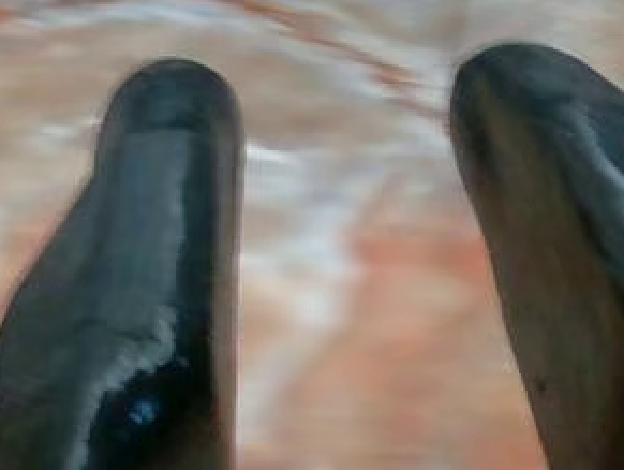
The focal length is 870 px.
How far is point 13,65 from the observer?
0.443m

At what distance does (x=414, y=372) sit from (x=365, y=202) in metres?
0.096

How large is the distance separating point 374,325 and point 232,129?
0.640ft

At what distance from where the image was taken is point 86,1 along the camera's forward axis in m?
0.533

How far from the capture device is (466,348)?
0.896 feet

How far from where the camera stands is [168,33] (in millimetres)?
490

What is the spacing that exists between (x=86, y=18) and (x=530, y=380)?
46.7 centimetres

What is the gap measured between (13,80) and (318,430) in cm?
27.3

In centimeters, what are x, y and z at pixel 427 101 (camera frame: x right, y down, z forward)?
(5.6, -6.5, 42.6)

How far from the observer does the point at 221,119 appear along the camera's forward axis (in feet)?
0.293

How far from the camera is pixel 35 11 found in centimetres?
51.1

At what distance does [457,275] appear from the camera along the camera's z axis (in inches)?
12.00

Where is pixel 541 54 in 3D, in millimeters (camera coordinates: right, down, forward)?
(24, -19, 93)

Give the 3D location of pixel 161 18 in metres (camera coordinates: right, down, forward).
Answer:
(-0.091, -0.130, 0.511)

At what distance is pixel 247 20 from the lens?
512 millimetres

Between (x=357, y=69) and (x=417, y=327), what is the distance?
0.209 m

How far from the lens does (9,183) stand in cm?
33.9
